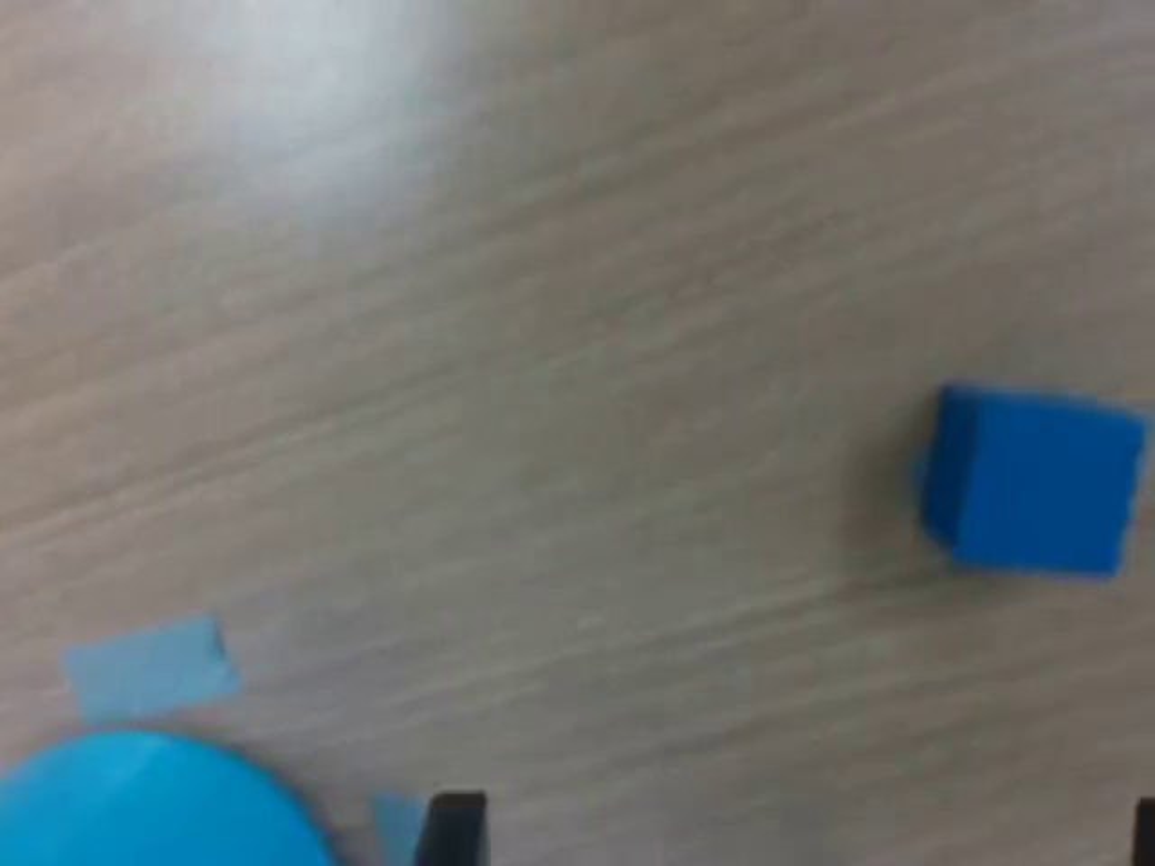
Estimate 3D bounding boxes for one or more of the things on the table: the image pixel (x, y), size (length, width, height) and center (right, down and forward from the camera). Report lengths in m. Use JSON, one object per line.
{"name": "blue cube", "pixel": [1013, 480], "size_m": [0.027, 0.026, 0.027], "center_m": [0.073, 0.006, 0.184]}

